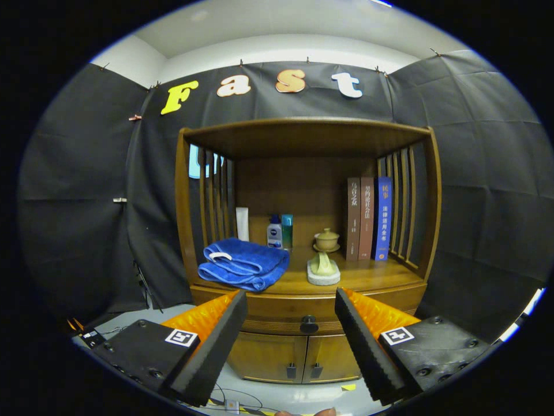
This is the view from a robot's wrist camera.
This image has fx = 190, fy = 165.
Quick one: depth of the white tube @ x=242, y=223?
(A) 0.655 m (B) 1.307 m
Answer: A
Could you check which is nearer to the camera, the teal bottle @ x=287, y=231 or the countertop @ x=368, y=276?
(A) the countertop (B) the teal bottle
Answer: A
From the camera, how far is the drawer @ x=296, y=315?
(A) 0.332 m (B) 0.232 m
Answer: A
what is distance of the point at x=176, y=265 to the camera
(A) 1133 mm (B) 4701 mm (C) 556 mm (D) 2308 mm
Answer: A
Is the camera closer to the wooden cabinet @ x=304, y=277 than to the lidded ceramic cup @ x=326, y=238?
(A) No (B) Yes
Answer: B
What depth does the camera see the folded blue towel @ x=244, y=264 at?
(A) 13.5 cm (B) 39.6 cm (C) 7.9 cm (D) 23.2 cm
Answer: B
